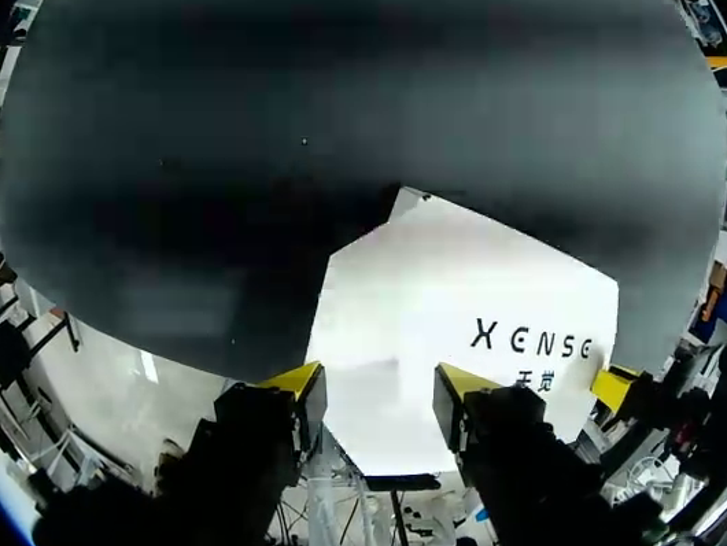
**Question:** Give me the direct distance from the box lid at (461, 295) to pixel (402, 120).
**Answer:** 10.7 centimetres

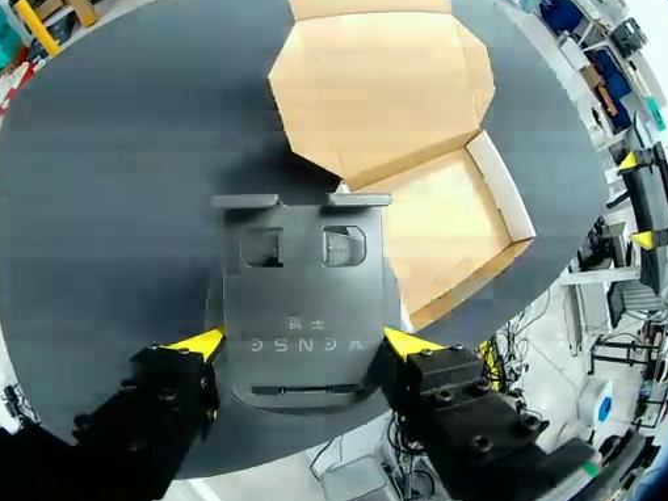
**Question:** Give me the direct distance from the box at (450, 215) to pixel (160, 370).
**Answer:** 29.3 centimetres

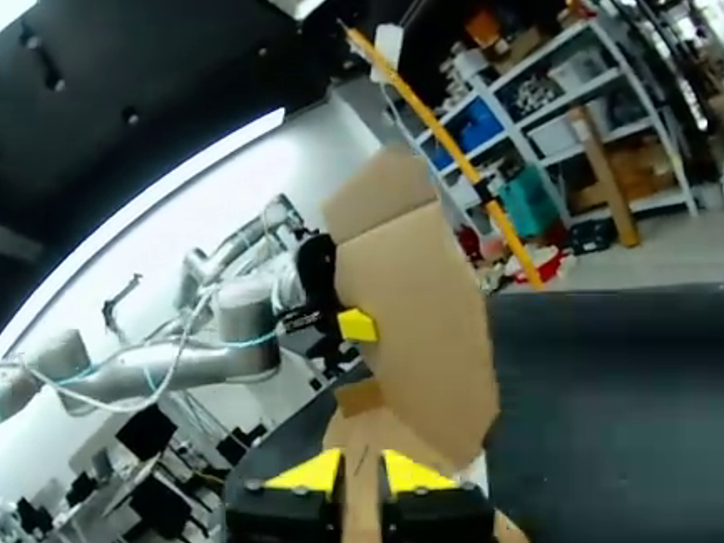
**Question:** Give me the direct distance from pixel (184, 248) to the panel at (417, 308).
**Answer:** 325.6 centimetres

